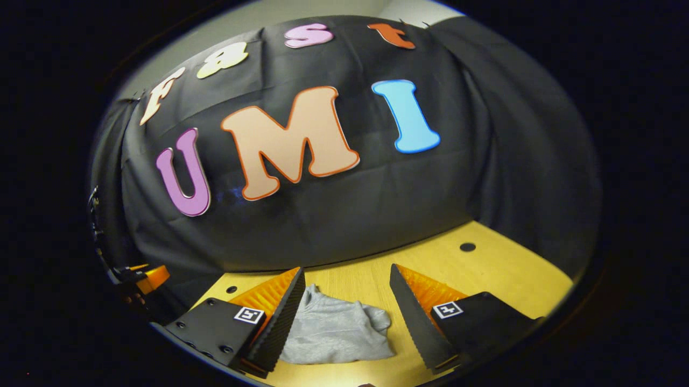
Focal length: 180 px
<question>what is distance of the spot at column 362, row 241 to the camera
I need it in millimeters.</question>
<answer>about 516 mm</answer>
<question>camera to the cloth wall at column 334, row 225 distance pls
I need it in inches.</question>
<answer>about 19.7 in</answer>
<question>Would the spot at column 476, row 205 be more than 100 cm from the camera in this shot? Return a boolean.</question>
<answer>false</answer>
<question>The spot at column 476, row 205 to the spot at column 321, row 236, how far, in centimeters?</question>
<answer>about 59.1 cm</answer>
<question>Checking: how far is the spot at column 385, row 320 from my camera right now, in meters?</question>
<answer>about 0.263 m</answer>
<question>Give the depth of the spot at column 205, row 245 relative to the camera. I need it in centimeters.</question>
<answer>about 47.1 cm</answer>
